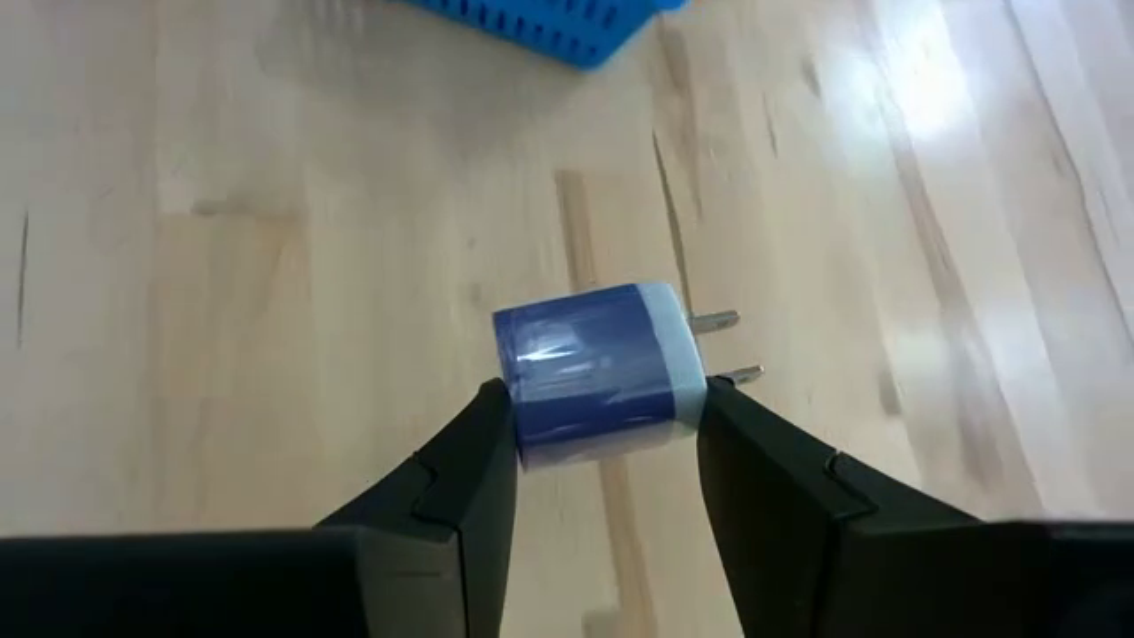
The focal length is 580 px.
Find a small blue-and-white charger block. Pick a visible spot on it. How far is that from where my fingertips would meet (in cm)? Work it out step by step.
Where the fingertips would meet: at (620, 412), depth ~ 10.9 cm
Small blue-and-white charger block: at (599, 360), depth ~ 10.1 cm
Ahead = object depth - fingertip depth = 10.1 - 10.9 = -0.8 cm
Right of the fingertips ~ -0.4 cm
Down from the fingertips ~ -1.0 cm
Distance = sqrt(ahead**2 + right**2 + down**2) = sqrt((-0.8)**2 + (-0.4)**2 + (-1.0)**2) = 1.3 cm
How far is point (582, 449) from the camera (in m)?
0.10
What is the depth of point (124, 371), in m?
0.17
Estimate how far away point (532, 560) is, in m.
0.18
